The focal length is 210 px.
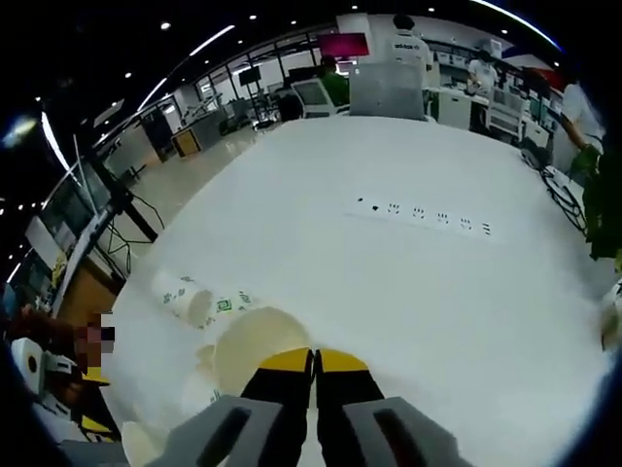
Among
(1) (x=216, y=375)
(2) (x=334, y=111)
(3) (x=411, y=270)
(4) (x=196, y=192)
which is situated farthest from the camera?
(4) (x=196, y=192)

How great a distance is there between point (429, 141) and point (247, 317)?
2.101 ft

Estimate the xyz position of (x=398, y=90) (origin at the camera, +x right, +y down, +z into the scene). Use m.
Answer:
(0.499, -0.907, 0.836)

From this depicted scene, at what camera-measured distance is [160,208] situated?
7.668ft

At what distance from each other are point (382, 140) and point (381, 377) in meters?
0.576

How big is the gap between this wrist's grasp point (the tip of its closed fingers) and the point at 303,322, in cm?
10.7

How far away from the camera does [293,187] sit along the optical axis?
0.419m

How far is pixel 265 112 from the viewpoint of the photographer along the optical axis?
12.508ft

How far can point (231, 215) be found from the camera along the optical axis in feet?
1.325

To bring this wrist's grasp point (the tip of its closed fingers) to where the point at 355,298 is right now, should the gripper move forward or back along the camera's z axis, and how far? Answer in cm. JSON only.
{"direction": "forward", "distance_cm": 10.7}

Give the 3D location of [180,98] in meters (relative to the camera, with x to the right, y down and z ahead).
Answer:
(-3.707, -4.210, 3.657)

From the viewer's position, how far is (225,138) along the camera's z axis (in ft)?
12.418

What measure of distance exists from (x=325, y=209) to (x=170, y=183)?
12.446ft

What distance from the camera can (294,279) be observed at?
270 millimetres

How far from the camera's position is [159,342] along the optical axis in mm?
237

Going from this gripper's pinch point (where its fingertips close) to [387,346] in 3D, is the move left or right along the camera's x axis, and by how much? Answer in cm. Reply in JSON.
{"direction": "right", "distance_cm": 6.9}

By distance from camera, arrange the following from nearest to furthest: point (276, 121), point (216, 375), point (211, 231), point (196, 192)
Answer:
point (216, 375) < point (211, 231) < point (196, 192) < point (276, 121)

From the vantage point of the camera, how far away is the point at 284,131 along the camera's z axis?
28.69 inches

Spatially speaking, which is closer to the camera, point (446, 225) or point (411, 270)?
point (411, 270)

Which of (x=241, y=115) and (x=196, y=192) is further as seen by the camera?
(x=241, y=115)

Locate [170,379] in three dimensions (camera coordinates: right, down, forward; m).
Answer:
(-0.204, 0.189, 0.195)

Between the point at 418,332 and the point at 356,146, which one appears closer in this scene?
the point at 418,332

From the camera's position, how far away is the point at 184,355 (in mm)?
220

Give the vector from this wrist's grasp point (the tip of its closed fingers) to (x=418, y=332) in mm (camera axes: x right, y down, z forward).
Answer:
(105, 37, 62)

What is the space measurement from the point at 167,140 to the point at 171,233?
605.4 centimetres

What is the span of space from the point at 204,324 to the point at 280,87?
4.608m

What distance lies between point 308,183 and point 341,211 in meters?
0.123
